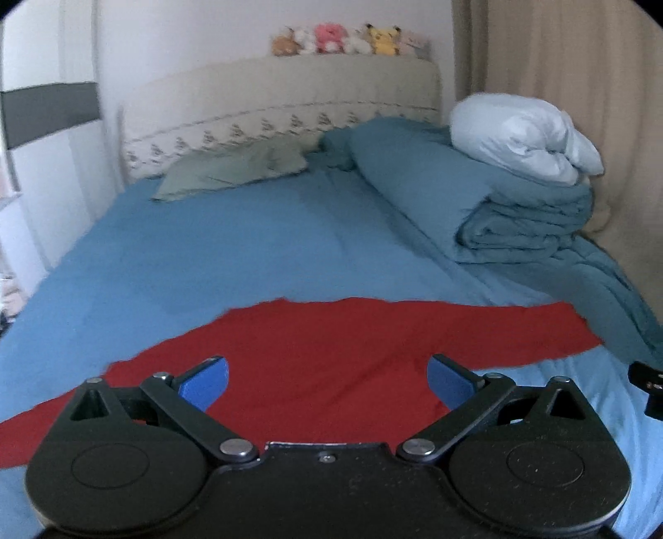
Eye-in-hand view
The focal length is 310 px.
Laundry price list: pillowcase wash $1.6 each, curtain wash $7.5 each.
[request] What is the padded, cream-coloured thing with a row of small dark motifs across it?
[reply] A headboard
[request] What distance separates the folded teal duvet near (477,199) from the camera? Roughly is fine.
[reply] roughly 540 mm
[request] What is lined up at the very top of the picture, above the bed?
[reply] A row of small plush toys is lined up there.
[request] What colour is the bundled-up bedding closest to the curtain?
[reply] The bundled-up bedding is white.
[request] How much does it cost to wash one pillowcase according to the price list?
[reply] Washing one pillowcase costs $1.6.
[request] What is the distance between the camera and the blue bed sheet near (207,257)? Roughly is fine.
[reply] roughly 656 mm
